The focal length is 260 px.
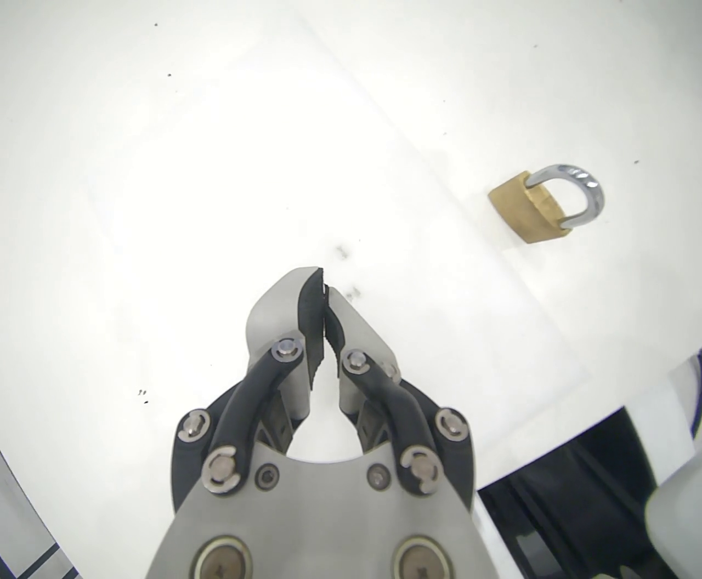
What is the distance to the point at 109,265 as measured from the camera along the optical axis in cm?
19.8

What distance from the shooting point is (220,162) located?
0.19 m

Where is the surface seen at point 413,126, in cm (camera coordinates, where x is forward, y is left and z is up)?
(18.5, -5.8, 12.0)

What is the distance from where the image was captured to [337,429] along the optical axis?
0.624 ft

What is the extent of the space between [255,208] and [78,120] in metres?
0.17

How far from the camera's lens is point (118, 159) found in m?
0.19

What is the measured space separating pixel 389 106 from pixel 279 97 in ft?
0.26

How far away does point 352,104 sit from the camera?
185 millimetres

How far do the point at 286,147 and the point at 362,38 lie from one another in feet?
0.32

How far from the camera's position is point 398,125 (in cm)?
18.5

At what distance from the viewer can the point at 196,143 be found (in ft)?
0.62

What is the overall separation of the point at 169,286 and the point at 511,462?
29.1cm

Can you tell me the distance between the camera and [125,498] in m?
0.20

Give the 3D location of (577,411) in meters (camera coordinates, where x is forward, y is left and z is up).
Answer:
(0.185, -0.185, -0.089)

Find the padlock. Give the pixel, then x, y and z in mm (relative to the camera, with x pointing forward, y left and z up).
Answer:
[535,206], at (154, -123, 52)
